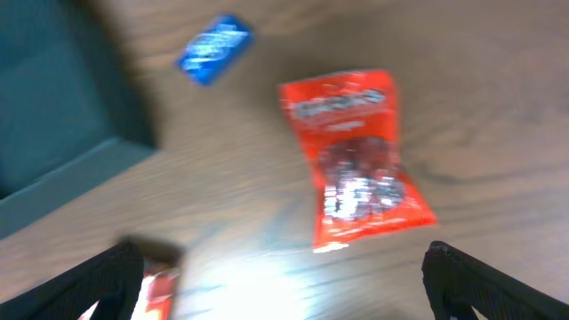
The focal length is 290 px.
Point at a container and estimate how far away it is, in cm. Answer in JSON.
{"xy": [53, 133], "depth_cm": 32.4}
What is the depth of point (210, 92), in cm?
31.8
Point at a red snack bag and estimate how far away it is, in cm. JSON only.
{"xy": [356, 160], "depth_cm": 26.1}
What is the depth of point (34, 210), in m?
0.281
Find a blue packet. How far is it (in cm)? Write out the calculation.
Location: (214, 48)
Edge pixels: (187, 75), (243, 21)
Size in pixels = √((243 - 187)² + (75 - 21)²) = 78 px
Physical size ≈ 8.1 cm
Depth = focal length × physical size / size in pixels = 290 × 8.1 / 78 = 30.1 cm
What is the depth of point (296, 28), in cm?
32.1
